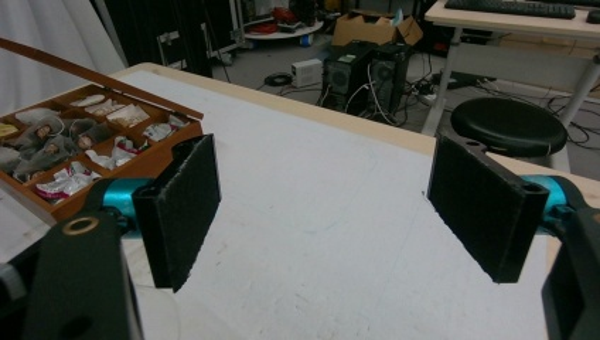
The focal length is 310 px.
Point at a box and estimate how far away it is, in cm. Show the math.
Pixel: (362, 24)
Edge pixels: (336, 27), (419, 27)
Size in pixels = 419 - 336 = 83 px
True size ≈ 67.0 cm
Depth = focal length * true size / size in pixels = 310 * 67.0 / 83 = 250.2 cm
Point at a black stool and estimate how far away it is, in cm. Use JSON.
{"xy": [511, 125], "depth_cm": 90.7}
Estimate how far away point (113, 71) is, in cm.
172.8
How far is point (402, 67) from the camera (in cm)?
176.5
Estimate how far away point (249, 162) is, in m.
0.424
